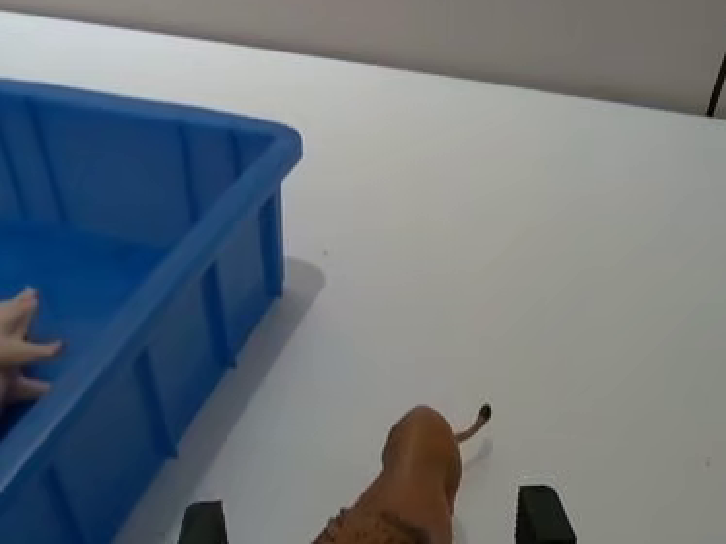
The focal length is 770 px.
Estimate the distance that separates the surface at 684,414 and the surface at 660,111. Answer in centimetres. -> 24.8 cm.
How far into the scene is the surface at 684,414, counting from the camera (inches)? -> 11.2 in.
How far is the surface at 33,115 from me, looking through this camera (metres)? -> 0.334 m.
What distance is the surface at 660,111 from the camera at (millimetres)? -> 473 mm.
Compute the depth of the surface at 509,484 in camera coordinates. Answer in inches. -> 10.2 in.
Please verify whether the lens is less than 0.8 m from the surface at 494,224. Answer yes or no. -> Yes.
